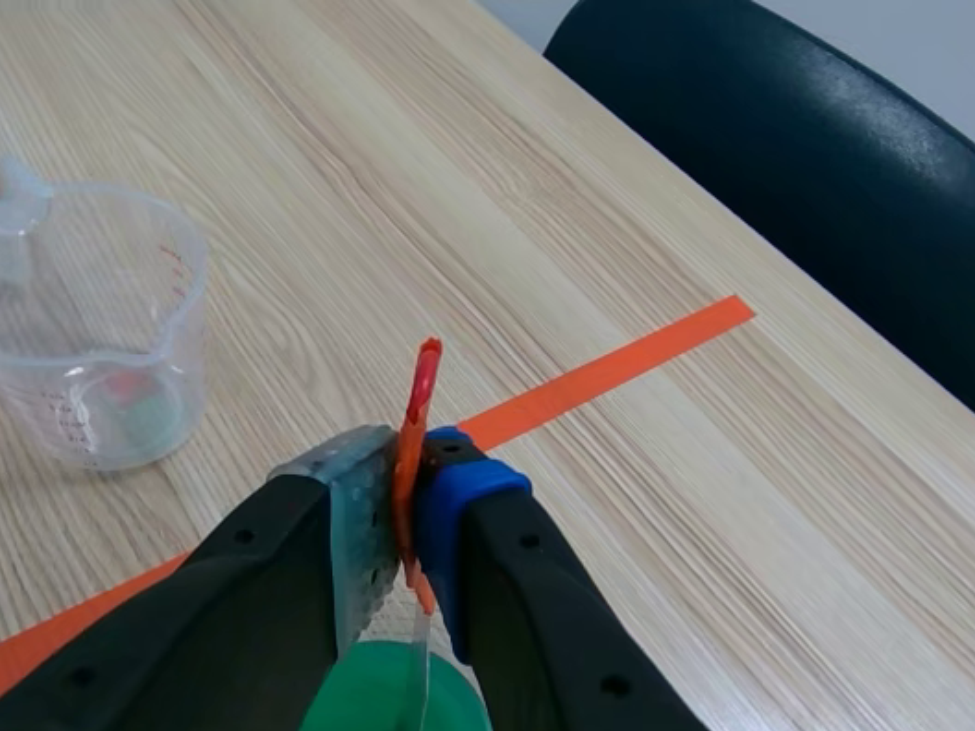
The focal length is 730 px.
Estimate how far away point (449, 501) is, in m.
0.106
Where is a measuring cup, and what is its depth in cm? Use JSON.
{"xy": [65, 285], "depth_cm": 31.1}
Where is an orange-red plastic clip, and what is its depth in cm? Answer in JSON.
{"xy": [405, 469], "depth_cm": 12.2}
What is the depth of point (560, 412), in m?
0.360
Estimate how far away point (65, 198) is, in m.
0.277
